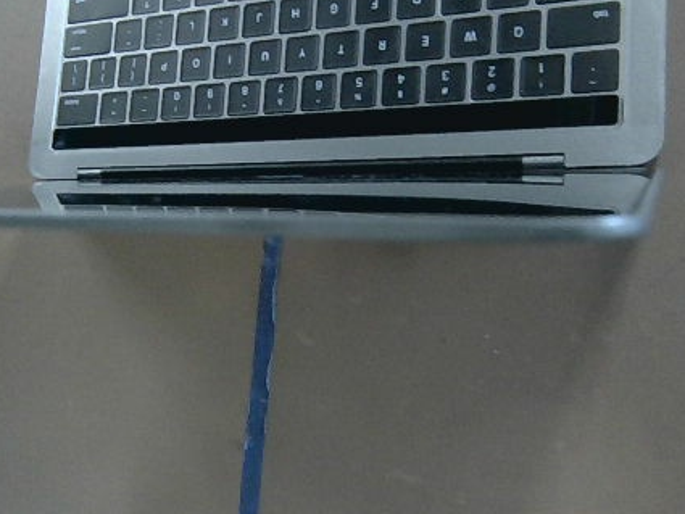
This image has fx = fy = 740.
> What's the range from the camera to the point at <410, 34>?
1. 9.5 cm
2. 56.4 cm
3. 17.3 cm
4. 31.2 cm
4
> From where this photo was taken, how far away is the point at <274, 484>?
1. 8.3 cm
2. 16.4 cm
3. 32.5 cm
3
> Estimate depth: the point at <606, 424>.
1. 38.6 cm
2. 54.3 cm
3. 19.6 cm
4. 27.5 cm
4
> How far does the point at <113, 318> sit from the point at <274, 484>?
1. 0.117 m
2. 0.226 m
1
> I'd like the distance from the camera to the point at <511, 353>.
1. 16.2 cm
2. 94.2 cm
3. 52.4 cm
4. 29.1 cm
4
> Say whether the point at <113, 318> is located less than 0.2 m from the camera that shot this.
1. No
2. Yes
1
